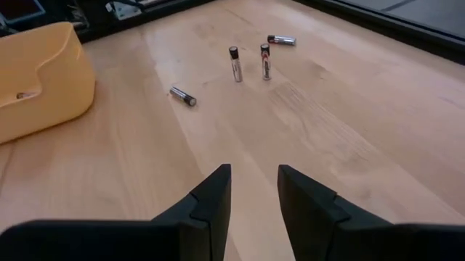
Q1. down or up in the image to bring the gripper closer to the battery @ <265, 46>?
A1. Up

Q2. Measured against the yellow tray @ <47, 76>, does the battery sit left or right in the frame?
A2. Right

